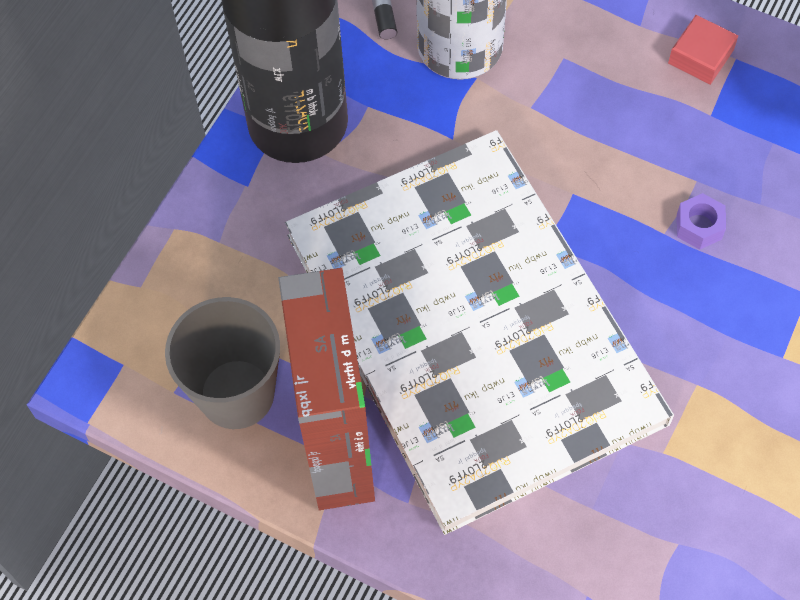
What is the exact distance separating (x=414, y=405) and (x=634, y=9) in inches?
14.98

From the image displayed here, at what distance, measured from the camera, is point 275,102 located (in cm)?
99.8

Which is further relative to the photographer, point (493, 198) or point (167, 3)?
point (167, 3)

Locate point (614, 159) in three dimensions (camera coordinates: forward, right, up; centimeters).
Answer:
(106.6, 15.8, 10.4)

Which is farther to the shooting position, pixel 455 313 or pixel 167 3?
pixel 167 3

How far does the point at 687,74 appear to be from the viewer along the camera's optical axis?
109.7 centimetres

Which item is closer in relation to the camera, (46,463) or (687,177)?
(687,177)

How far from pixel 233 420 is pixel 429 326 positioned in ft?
0.485

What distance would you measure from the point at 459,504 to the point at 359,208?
230 millimetres

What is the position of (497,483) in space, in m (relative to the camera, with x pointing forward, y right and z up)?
(0.937, 0.063, -0.119)

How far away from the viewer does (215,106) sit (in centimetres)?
222.5

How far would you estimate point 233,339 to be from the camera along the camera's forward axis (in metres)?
0.973

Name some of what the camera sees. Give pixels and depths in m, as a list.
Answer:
- cup (225,360): 0.992 m
- box (328,387): 0.806 m

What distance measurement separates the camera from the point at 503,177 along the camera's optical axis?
1.037 metres

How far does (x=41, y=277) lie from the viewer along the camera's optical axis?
5.119 ft

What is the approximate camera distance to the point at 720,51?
1.080 m

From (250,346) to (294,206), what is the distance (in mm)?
129

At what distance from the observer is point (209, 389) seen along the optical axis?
987 millimetres
